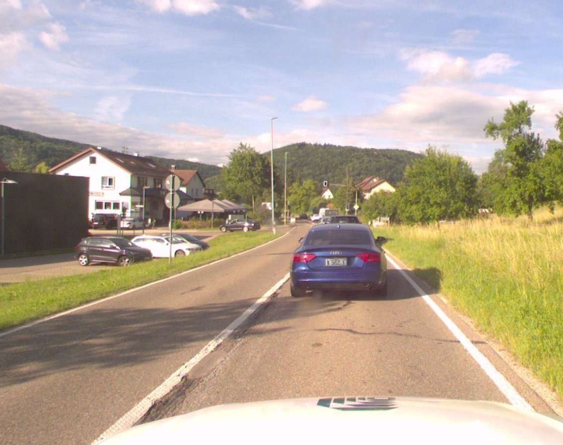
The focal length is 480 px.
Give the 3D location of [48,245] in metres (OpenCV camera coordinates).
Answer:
(-16.99, 1.66, 39.05)

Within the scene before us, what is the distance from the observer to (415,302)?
8.07 m

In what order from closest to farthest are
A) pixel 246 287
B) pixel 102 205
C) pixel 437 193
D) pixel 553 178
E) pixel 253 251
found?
1. pixel 246 287
2. pixel 253 251
3. pixel 553 178
4. pixel 437 193
5. pixel 102 205

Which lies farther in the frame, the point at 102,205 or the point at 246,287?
the point at 102,205

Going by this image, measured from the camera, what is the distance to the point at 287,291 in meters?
9.76

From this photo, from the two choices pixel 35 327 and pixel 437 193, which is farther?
pixel 437 193

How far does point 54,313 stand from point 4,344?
2.12 metres

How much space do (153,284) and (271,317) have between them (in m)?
5.03

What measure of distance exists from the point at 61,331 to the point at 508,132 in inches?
1139

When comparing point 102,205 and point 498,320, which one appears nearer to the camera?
point 498,320

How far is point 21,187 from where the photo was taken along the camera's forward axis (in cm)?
3676

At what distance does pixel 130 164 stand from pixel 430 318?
67.9 meters

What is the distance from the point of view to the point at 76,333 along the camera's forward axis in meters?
7.02

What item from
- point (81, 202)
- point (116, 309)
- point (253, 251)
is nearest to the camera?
point (116, 309)

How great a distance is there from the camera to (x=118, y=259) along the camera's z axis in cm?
2774

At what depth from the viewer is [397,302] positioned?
821cm

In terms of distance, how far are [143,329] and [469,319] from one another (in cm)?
459

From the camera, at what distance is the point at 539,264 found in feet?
32.8

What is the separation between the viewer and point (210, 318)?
7.45 m

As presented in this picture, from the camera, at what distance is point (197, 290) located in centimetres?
1047

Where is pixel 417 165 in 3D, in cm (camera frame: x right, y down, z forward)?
(1051, -423, 3512)

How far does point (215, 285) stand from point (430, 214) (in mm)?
25467

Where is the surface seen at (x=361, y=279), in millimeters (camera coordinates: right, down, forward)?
(1401, 955, 8027)
